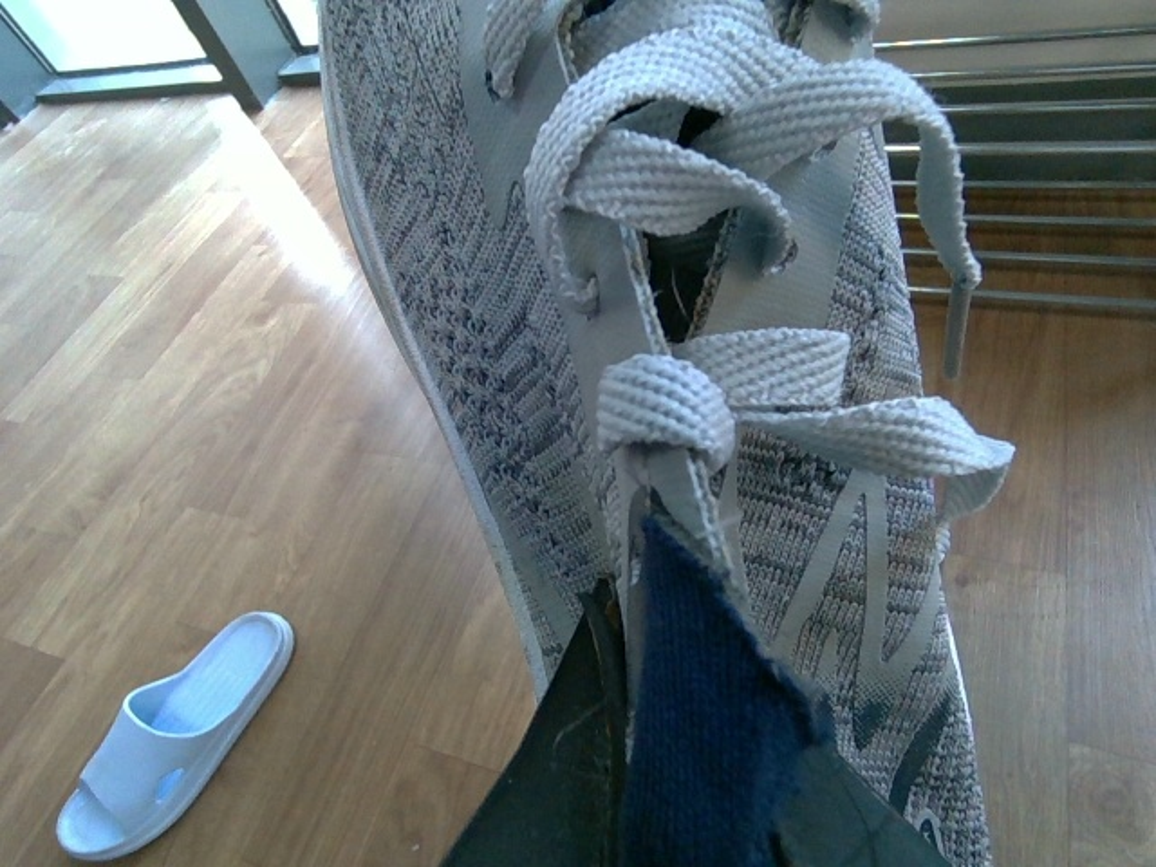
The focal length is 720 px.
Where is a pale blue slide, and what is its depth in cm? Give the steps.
Position in the image: (172, 734)
Edge pixels: (125, 701), (219, 766)
Span in the image = √((219 - 125)² + (766 - 701)²) = 114 px
Physical span ≈ 10.5 cm
Distance = focal length · physical span / span in the image = 720 · 10.5 / 114 = 66.3 cm
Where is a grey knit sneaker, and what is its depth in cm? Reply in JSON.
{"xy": [472, 326], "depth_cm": 11.2}
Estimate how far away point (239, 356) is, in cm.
100.2
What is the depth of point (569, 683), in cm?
7.3
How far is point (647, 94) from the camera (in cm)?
7.5
